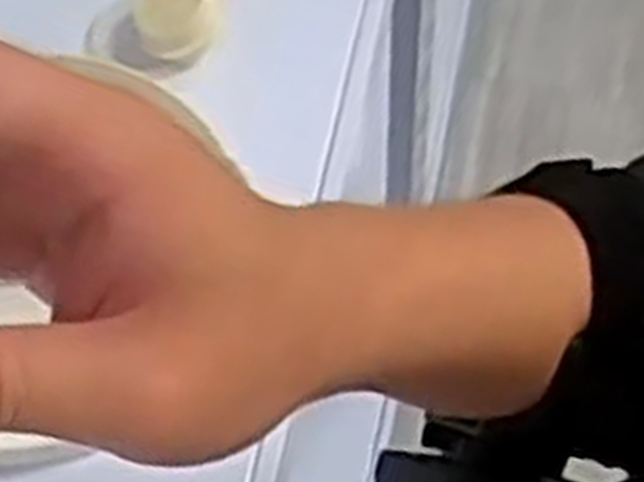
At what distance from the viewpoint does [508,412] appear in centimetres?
40.6

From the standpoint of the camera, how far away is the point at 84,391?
304 millimetres

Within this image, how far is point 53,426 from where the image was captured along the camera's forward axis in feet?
1.008

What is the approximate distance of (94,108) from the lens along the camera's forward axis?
30.1 cm

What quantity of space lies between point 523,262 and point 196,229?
0.111 m

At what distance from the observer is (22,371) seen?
0.299m

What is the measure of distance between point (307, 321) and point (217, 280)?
29 millimetres

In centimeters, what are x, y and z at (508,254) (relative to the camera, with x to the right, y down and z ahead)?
(4.9, 0.4, 38.5)

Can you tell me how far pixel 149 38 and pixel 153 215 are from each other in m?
0.484

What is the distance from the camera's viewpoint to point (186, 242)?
1.005ft

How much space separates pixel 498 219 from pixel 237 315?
0.352 ft

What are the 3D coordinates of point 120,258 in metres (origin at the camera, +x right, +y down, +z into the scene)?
(-0.041, 0.004, 0.305)

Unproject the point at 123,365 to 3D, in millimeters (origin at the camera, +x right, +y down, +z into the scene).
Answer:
(-40, 26, 302)

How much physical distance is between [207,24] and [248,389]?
1.482 feet

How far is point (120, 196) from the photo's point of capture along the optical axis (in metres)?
0.299

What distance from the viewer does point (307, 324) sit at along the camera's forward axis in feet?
1.083

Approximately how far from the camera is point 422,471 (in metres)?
0.423
